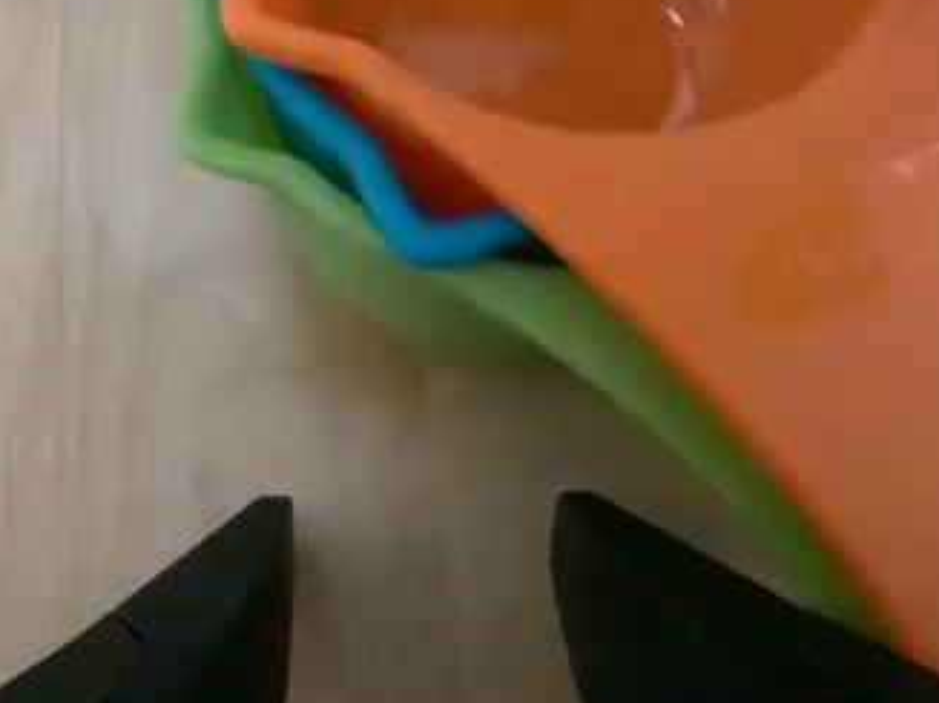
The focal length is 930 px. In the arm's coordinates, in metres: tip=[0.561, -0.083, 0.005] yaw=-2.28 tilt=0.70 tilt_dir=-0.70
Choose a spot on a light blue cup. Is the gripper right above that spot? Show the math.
Light blue cup: pixel (383, 190)
Going straight down, the gripper lands at: (432, 549)
Offset right in the picture ≈ -0.006 m
Offset up in the picture ≈ 0.020 m
Picture right, in the arm's axes = (cos(yaw), sin(yaw)) = (cos(-2.28), sin(-2.28)) = (-0.651, -0.759)
Picture up, in the arm's axes = (-sin(yaw), cos(yaw)) = (0.759, -0.651)
Move = offset right · picture right + offset up · picture up = -0.006 · (-0.651, -0.759) + 0.020 · (0.759, -0.651) = (0.019, -0.008) m
Goal = tip + move = (0.561, -0.083) + (0.019, -0.008) = (0.580, -0.091) m
Distance to move = √(0.019² + (-0.008)²) = 0.021 m
Lined up (within 0.02 m)? 0.021 ≥ 0.02, so no
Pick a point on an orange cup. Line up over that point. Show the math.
Orange cup: pixel (627, 35)
Going straight down, the gripper lands at: (432, 549)
Offset right in the picture ≈ 0.020 m
Offset up in the picture ≈ 0.049 m
Picture right, in the arm's axes = (cos(yaw), sin(yaw)) = (cos(-2.28), sin(-2.28)) = (-0.651, -0.759)
Picture up, in the arm's axes = (-sin(yaw), cos(yaw)) = (0.759, -0.651)
Move = offset right · picture right + offset up · picture up = 0.020 · (-0.651, -0.759) + 0.049 · (0.759, -0.651) = (0.024, -0.047) m
Goal = tip + move = (0.561, -0.083) + (0.024, -0.047) = (0.585, -0.130) m
Distance to move = √(0.024² + (-0.047)²) = 0.053 m
Lined up to begin with (within 0.02 m)? 0.053 ≥ 0.02, so no
